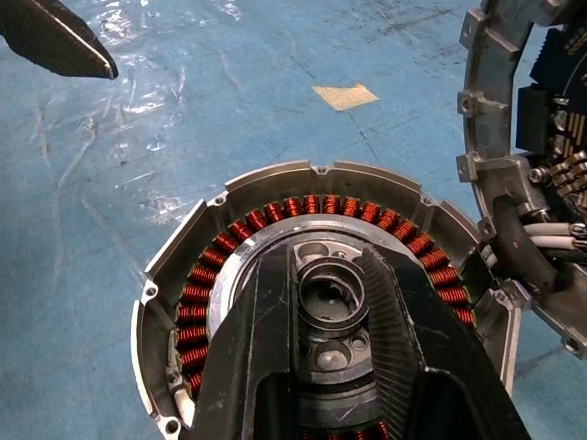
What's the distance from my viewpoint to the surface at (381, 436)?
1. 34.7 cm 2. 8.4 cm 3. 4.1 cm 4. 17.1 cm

2.

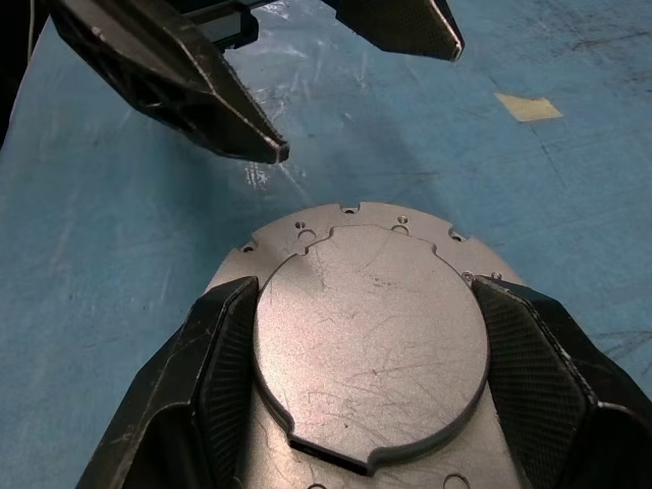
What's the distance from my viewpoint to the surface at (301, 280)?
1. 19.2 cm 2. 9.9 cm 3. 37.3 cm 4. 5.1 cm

2.

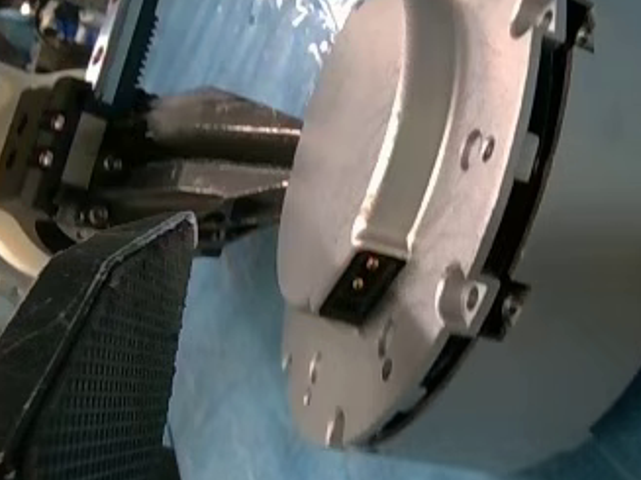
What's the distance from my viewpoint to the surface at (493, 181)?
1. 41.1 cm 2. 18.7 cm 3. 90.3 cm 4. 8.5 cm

4.

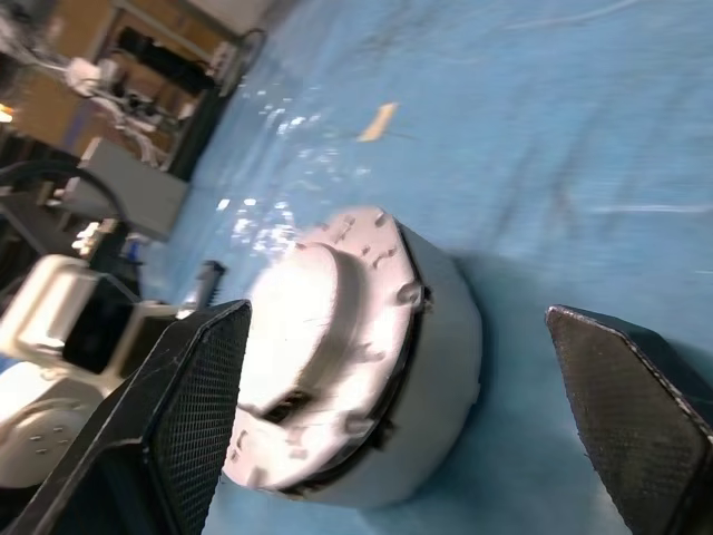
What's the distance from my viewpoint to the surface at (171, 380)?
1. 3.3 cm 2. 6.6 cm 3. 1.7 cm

2.

